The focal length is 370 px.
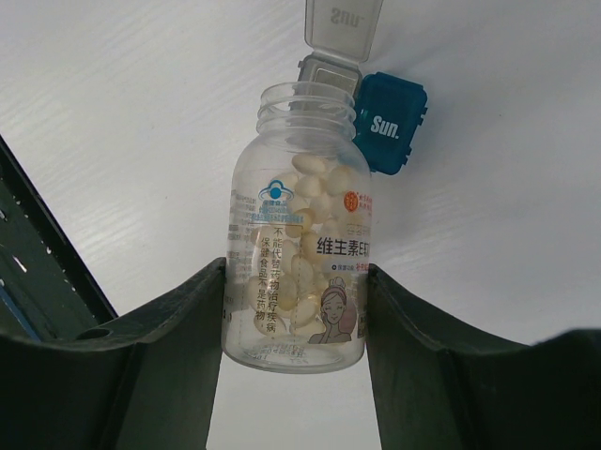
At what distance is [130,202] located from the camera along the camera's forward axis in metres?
0.22

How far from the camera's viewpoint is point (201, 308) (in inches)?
4.17

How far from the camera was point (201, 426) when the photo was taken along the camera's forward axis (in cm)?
10.7

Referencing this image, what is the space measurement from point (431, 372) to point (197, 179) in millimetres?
174

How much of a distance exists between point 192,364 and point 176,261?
0.14 m

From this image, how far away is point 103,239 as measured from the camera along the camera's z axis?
23.6 cm

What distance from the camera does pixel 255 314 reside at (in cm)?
11.1

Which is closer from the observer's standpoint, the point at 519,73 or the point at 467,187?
the point at 519,73

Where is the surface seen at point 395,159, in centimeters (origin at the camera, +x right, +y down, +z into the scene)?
(4.1, -2.9, 16.2)

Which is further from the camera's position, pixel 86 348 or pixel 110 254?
pixel 110 254

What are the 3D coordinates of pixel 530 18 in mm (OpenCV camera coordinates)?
(96, -87, 154)

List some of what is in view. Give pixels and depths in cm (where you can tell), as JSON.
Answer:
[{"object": "white pills", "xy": [315, 201], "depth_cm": 11.2}, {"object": "clear bottle", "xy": [300, 254]}, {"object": "teal box", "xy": [393, 123], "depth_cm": 15.7}, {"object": "grey box", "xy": [329, 74], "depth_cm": 15.8}]

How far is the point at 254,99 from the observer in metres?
0.19

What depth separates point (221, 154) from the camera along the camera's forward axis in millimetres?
201

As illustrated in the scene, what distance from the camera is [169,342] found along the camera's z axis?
0.08m

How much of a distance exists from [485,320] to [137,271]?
0.701 ft

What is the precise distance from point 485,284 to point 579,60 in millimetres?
112
